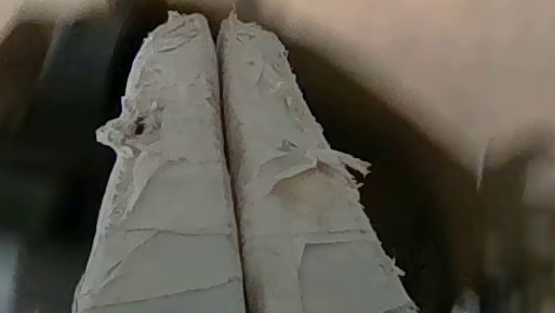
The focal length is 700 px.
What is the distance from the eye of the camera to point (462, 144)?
1.918 feet

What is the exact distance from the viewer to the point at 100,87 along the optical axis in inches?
17.92

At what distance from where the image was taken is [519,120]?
21.66 inches

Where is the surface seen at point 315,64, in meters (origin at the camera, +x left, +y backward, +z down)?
(-0.028, -0.560, -0.073)

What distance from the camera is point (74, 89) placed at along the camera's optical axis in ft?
1.493

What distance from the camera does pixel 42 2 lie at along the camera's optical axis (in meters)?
0.587

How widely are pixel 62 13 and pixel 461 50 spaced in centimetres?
33.0

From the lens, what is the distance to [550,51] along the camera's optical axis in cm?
49.7

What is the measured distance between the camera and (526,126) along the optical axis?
55.2 centimetres

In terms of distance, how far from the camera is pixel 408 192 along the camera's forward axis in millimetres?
644

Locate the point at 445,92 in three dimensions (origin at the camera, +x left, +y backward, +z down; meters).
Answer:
(-0.122, -0.548, -0.049)

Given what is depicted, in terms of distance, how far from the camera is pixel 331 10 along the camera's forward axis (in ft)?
1.690

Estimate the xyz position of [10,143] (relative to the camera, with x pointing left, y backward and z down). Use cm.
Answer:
(17.0, -42.6, -0.7)
